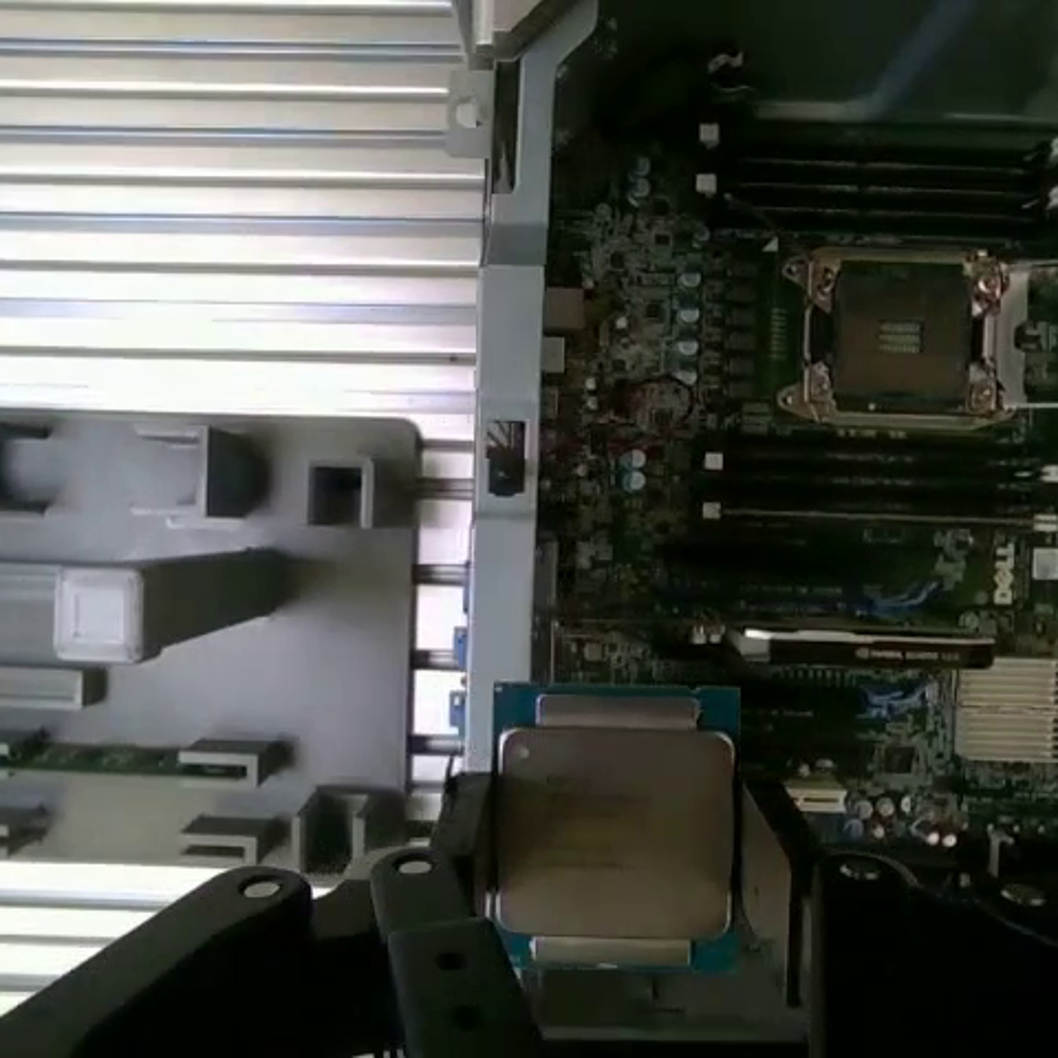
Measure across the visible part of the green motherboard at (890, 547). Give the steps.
True span ≈ 30.7 cm
Opposite edges: (884, 841), (899, 130)
Apparent span = √((899 − 884)² + (841 − 130)²) = 711 px
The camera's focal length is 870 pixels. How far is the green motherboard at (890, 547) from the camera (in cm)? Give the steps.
Distance from the camera = focal length × true span / apparent span = 870 × 30.7 / 711 = 37.6 cm
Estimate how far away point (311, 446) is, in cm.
39.5
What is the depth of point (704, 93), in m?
0.352
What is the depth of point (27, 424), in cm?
39.3
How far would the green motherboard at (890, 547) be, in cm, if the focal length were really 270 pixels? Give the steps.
Distance from the camera = focal length × true span / apparent span = 270 × 30.7 / 711 = 11.7 cm
